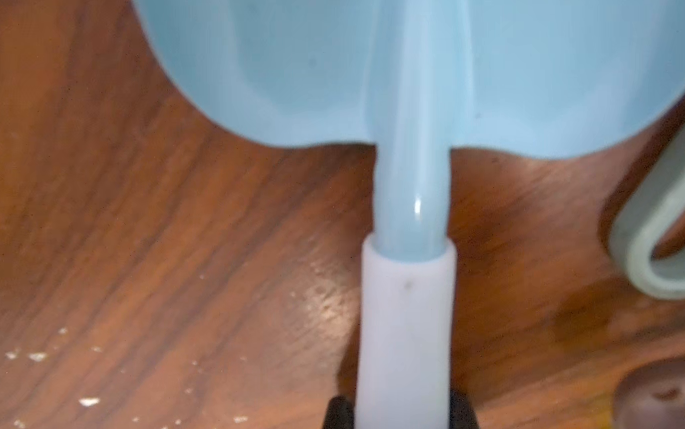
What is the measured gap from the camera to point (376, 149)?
0.210 ft

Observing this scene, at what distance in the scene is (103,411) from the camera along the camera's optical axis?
12.6 cm

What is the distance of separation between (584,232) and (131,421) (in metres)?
0.153

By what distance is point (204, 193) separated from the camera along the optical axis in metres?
0.081

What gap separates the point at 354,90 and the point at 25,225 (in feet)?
0.308

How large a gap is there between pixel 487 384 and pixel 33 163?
4.95 inches

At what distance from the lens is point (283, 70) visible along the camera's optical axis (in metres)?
0.062

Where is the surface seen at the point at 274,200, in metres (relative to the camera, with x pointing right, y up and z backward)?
(-0.015, 0.003, -0.077)

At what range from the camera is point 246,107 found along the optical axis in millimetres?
67

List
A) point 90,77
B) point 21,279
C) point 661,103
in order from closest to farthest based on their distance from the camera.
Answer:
point 661,103
point 90,77
point 21,279

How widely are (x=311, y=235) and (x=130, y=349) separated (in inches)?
2.88

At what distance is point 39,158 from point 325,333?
0.256 ft

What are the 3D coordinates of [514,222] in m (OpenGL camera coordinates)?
(0.037, -0.002, -0.068)

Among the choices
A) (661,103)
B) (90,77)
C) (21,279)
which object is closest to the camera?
(661,103)

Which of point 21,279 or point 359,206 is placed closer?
point 359,206

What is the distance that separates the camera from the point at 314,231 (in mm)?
79

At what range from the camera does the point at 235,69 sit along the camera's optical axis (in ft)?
0.210

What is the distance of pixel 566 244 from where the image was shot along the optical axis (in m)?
0.068

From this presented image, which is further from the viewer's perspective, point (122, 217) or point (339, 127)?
point (122, 217)

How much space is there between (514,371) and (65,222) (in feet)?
0.402

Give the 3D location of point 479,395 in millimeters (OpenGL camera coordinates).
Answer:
(39, -48, -91)

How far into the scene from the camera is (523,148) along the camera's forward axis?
0.059 m

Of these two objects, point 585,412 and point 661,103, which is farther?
point 585,412
